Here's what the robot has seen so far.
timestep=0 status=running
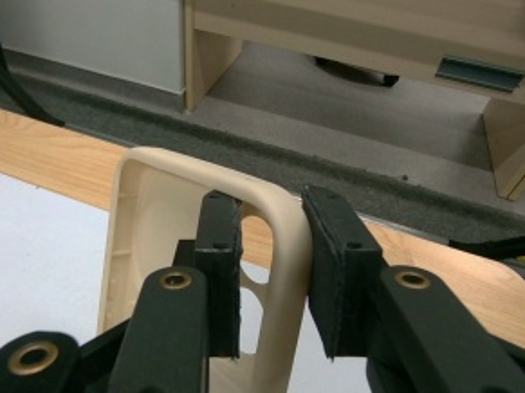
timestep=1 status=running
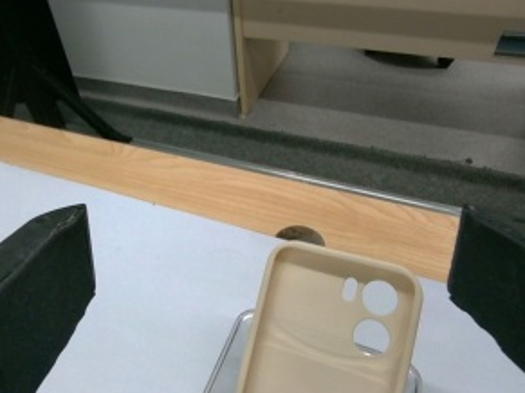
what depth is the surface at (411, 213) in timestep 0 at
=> roughly 1.3 meters
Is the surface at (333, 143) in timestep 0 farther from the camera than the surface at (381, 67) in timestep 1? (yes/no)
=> no
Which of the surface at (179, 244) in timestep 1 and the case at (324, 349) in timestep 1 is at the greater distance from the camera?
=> the surface at (179, 244) in timestep 1
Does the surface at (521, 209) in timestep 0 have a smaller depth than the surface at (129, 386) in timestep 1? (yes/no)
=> no
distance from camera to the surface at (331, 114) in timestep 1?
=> roughly 1.6 meters
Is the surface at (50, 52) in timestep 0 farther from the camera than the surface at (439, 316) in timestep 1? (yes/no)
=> yes
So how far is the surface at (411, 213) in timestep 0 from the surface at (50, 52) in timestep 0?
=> roughly 1.5 meters
